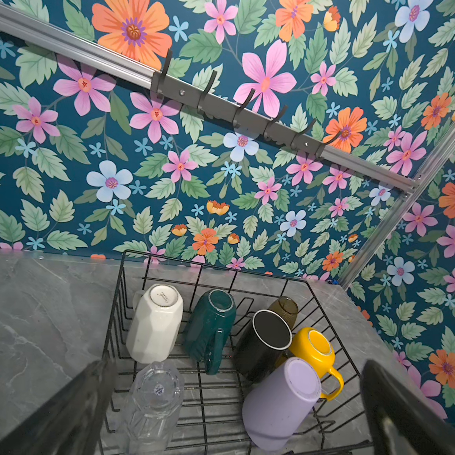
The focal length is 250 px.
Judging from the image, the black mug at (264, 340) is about 12.3 cm long.
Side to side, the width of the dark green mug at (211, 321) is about 7.8 cm.
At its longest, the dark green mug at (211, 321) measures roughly 13.0 cm.
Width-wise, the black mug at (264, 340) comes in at 7.3 cm.
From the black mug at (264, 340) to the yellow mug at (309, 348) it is 9.4 cm.
